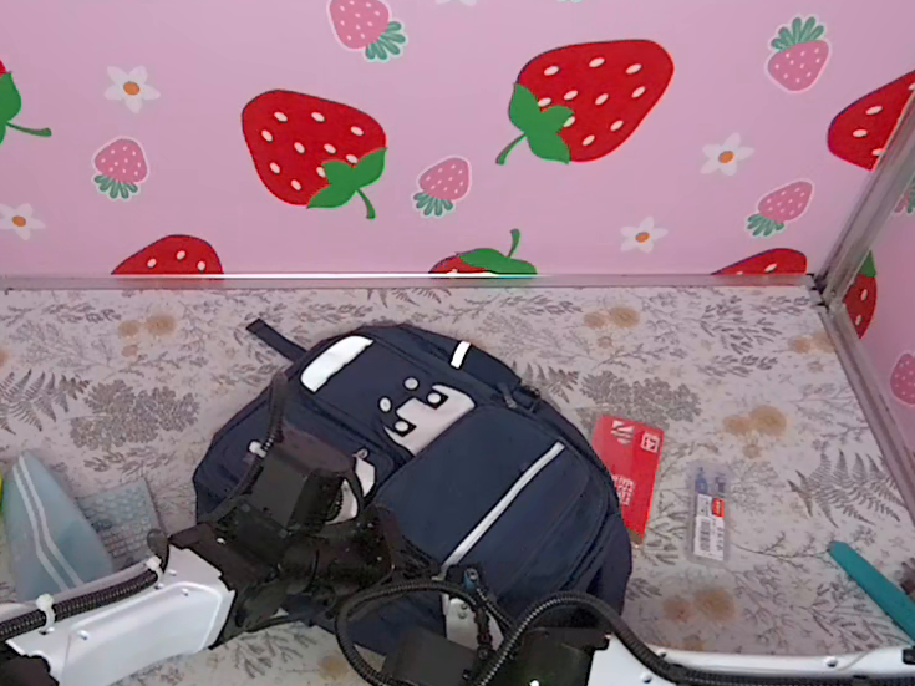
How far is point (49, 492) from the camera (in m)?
0.963
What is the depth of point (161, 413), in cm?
110.7
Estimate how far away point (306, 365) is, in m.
1.061
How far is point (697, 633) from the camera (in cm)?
92.7
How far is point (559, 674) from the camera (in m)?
0.570
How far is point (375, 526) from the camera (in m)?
0.781
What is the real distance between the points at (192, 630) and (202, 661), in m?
0.320
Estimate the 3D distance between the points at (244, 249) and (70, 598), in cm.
77.5
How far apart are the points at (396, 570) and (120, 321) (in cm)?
61.2
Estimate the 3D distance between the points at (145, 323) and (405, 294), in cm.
35.0
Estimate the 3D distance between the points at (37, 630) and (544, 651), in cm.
31.3
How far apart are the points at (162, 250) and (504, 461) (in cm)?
57.8
